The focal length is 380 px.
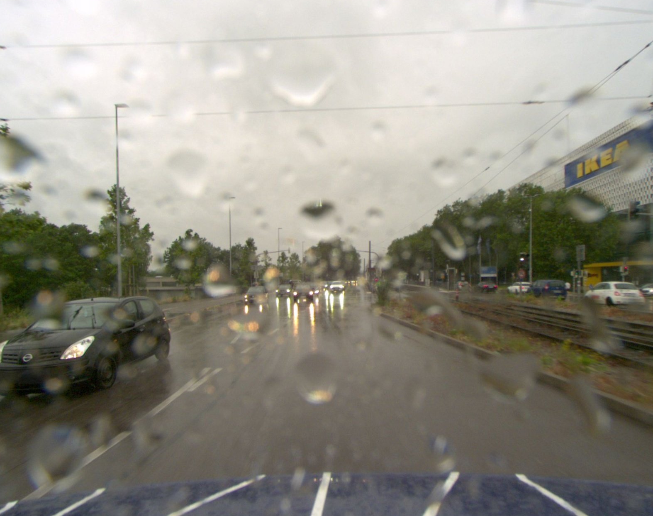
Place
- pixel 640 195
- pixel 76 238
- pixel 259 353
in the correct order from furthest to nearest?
pixel 640 195
pixel 76 238
pixel 259 353

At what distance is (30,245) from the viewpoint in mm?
48714

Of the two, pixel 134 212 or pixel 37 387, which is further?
pixel 134 212

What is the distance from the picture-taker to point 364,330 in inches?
486

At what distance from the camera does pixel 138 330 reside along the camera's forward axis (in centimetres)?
687

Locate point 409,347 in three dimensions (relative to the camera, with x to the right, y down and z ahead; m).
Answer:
(2.04, 2.23, 9.17)

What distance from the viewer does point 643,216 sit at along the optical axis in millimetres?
21855

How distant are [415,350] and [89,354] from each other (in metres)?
6.40

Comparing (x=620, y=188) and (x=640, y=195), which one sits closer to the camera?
(x=640, y=195)

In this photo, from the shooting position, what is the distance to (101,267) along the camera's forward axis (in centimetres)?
6373

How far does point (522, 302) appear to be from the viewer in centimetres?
2640

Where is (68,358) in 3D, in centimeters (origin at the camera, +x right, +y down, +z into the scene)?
(-380, 148, 547)

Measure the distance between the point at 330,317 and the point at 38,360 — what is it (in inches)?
510

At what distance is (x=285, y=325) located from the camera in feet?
47.9

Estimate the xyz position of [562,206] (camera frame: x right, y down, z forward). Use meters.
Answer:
(37.09, -7.82, 60.09)

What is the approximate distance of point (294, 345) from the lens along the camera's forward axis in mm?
9998

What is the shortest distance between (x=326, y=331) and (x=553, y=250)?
5944cm

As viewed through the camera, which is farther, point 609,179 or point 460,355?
point 609,179

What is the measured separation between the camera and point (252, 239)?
60.0 meters

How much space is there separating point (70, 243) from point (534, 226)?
70652 millimetres

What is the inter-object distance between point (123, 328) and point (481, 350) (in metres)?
7.84

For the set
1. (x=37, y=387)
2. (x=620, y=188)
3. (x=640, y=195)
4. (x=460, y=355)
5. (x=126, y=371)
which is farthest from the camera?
(x=620, y=188)

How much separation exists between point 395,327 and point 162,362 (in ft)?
26.5
